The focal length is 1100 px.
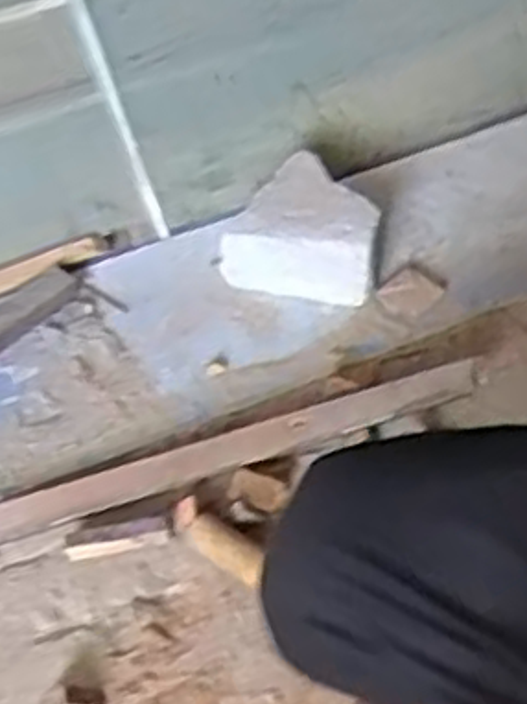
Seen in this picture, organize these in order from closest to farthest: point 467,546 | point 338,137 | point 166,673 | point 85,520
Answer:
point 467,546, point 166,673, point 85,520, point 338,137

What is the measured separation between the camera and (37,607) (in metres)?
0.826

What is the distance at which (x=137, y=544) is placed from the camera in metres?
0.845

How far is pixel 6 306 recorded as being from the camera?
1.005 m

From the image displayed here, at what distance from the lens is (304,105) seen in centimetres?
110.6

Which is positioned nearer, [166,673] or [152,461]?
[166,673]

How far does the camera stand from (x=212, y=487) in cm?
88.2

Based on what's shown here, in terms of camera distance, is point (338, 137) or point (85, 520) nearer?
point (85, 520)

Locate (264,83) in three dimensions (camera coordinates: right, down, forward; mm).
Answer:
(2, -262, 1092)

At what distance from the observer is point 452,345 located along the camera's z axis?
3.174 feet

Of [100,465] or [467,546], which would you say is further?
[100,465]

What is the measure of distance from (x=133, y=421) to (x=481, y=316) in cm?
32.2

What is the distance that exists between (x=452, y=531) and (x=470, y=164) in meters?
0.706

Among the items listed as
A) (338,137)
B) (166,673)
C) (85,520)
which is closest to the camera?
(166,673)

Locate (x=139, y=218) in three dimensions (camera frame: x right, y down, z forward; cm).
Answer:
(-12.0, -12.9, 108.9)

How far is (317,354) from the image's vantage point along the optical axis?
967mm

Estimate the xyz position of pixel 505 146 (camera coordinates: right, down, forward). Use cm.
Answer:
(25.3, -21.4, 114.4)

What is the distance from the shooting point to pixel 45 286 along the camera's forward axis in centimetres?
102.7

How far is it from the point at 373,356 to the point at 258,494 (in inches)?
6.95

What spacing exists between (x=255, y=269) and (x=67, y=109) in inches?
9.54

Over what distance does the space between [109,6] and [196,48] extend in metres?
0.087

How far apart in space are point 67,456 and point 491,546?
509mm

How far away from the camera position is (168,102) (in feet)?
3.510
